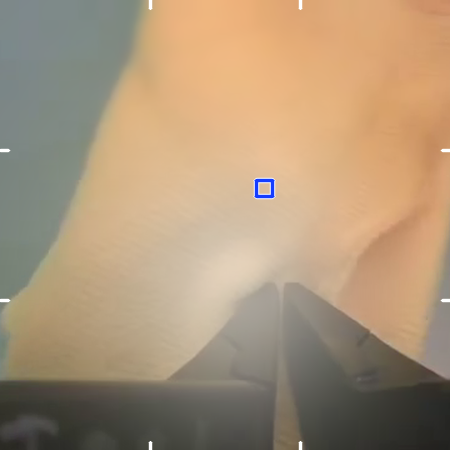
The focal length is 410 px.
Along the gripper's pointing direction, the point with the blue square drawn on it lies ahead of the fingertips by 2 centimetres.
